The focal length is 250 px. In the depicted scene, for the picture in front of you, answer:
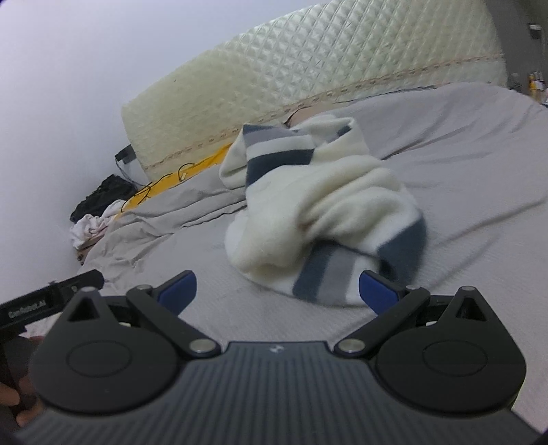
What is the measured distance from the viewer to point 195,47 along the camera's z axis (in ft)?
2.70

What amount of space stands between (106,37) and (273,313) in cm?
144.1

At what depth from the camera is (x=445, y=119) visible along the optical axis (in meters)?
0.48

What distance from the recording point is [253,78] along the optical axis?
31.55 inches

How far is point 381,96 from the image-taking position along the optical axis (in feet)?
1.80

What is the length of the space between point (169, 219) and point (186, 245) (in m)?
0.18

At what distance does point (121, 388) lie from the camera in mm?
38

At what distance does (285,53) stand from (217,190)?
529 millimetres

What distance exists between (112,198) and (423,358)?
1.42 metres

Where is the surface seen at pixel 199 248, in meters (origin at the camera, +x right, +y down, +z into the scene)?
(-0.153, 0.061, 0.471)

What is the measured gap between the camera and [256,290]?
12.25 inches

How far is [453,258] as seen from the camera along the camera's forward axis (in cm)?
23.4

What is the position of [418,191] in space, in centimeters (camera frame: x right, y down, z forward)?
(22.5, -4.0, 37.0)

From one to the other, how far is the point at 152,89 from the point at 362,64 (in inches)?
32.22

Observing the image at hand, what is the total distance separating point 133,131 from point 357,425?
1.23 m

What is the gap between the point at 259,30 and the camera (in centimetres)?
71.4

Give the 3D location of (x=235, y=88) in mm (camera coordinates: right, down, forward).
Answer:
(-158, -460, 825)

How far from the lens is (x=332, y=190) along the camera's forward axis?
250 millimetres

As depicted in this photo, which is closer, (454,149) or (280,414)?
(280,414)

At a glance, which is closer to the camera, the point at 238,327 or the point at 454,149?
the point at 238,327

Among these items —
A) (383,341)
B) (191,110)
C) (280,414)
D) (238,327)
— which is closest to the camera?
(280,414)

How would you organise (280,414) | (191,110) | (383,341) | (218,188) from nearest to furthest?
1. (280,414)
2. (383,341)
3. (218,188)
4. (191,110)

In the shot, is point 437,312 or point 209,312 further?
point 209,312
